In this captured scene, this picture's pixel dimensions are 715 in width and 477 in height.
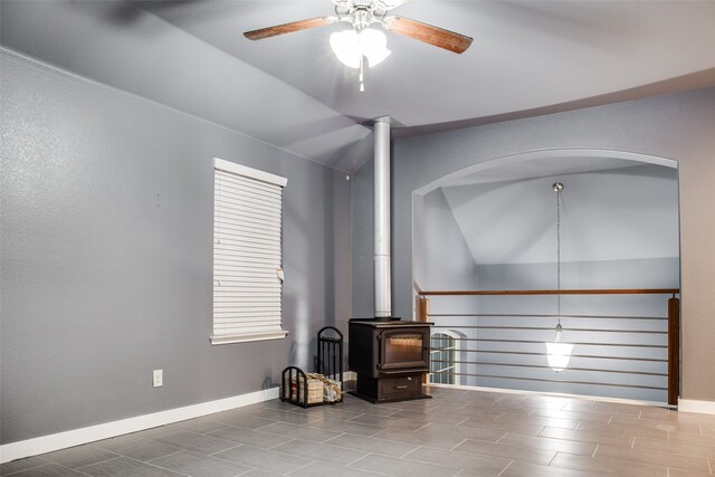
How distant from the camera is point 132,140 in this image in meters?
3.95

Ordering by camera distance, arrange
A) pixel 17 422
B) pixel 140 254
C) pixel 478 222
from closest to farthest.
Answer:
pixel 17 422 → pixel 140 254 → pixel 478 222

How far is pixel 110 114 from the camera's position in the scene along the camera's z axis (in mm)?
3795

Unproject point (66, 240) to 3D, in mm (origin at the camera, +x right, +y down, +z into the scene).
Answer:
(-1872, 14, 3461)

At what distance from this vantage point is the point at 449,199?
8.11 metres

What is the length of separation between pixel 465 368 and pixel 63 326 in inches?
258

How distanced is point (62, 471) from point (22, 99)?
219 centimetres

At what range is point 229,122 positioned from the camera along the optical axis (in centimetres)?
472

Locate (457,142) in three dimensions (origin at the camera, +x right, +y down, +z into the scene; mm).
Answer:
(1072, -1030, 5770)

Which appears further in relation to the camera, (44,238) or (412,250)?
(412,250)

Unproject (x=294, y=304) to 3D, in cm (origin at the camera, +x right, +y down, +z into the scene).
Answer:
(-65, 68, 553)

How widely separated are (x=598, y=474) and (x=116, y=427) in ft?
10.0

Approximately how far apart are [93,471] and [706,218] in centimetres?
490

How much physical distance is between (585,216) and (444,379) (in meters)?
3.34

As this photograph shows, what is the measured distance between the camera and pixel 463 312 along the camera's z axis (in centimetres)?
869

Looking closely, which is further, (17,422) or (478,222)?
(478,222)

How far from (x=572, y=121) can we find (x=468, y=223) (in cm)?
341

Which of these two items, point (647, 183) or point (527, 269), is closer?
point (647, 183)

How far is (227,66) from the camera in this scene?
4102mm

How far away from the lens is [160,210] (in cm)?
414

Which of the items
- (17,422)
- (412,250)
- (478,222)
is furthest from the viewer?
(478,222)

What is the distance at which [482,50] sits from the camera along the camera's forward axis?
12.6 ft

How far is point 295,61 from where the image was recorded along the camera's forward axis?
161 inches
